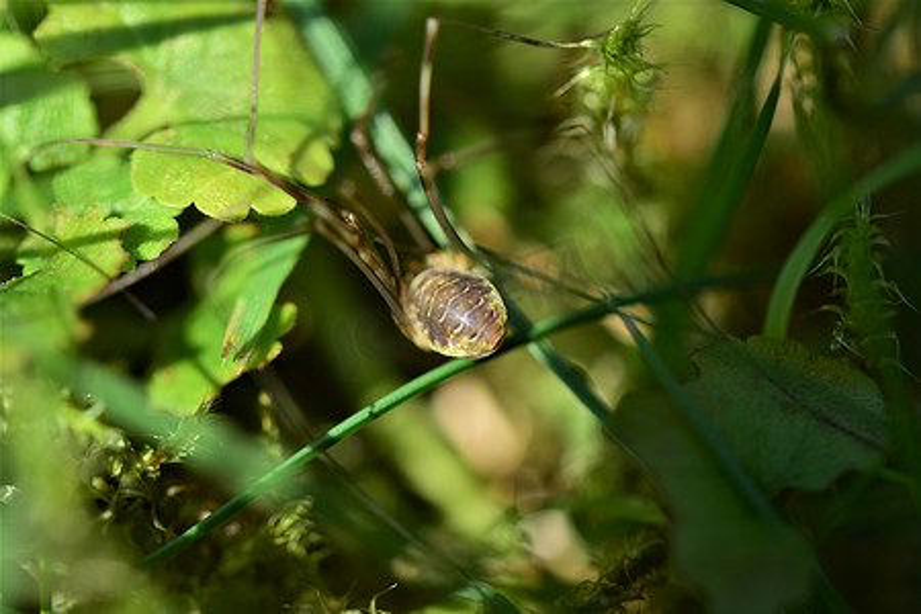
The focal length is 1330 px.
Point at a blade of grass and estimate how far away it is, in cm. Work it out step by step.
Pixel: (387, 408)
Edges: (142, 563), (707, 281)
Apparent span = sqrt((707 - 142)**2 + (563 - 281)**2) = 631 px
Physical span ~ 3.2 cm
Depth = focal length * physical span / apparent span = 1330 * 3.2 / 631 = 6.7 cm
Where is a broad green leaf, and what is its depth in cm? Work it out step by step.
Pixel: (228, 316)
Edges: (172, 410), (289, 215)
Apparent span = sqrt((289 - 172)**2 + (410 - 215)**2) = 227 px
Physical span ~ 1.3 cm
Depth = focal length * physical span / apparent span = 1330 * 1.3 / 227 = 7.6 cm
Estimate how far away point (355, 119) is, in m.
0.08
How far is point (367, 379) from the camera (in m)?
0.09
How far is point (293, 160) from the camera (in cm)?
7.4
